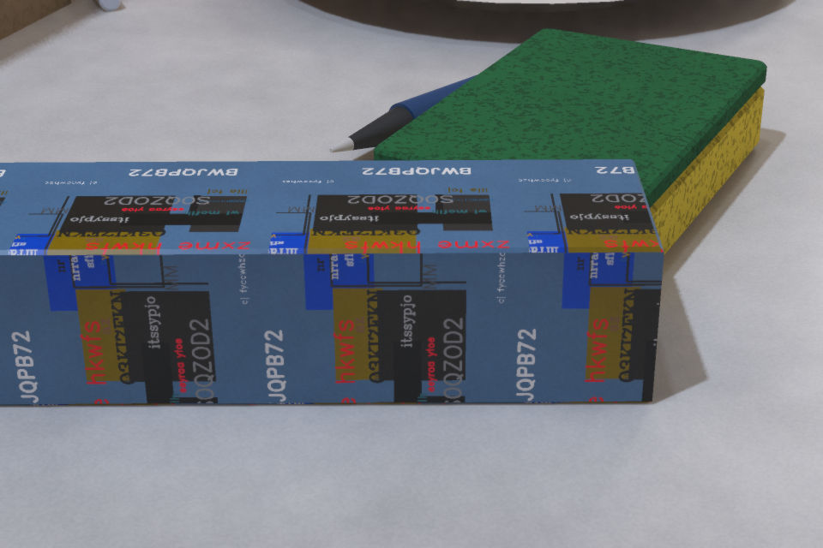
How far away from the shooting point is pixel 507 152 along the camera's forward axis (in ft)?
1.167

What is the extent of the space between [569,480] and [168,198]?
0.333 ft

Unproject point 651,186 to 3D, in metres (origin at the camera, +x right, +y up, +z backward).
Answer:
(0.055, 0.020, -0.339)

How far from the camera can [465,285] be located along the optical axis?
29.0 centimetres

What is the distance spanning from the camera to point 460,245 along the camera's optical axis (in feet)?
0.945

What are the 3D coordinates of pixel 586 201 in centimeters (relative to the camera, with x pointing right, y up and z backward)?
(3.6, 1.5, -30.6)

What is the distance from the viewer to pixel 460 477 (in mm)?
281

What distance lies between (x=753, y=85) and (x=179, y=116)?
0.169m

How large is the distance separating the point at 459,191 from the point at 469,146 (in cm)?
5.1

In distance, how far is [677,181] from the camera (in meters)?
0.358

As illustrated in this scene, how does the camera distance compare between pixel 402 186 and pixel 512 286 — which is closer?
pixel 512 286

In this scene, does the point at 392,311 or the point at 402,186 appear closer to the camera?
the point at 392,311

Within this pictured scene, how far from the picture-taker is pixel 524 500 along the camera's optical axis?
27.4cm

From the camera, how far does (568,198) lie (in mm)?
307

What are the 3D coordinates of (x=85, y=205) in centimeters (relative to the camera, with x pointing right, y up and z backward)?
(-6.7, 1.4, -30.6)

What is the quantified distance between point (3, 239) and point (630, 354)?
0.126 m

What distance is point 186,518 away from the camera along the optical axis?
270mm

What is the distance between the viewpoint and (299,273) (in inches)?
11.37

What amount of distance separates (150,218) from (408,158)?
7.8 cm

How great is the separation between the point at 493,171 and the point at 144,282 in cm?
8.0
